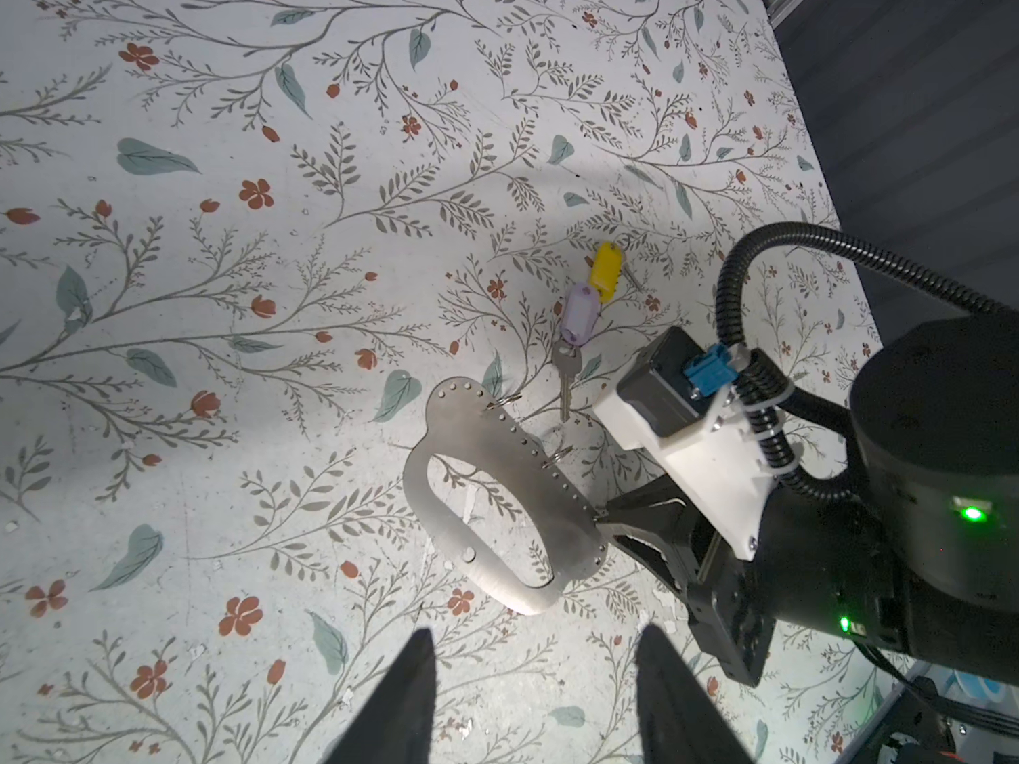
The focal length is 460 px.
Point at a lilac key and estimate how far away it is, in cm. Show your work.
Location: (581, 309)
Edges: (573, 345), (587, 285)
Apparent span = √((587 − 573)² + (345 − 285)²) = 62 px
Real span ≈ 4.7 cm
Depth = focal length × real span / apparent span = 460 × 4.7 / 62 = 34.9 cm
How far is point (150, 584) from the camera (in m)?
0.196
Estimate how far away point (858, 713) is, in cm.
38.9
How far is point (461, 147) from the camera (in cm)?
31.5
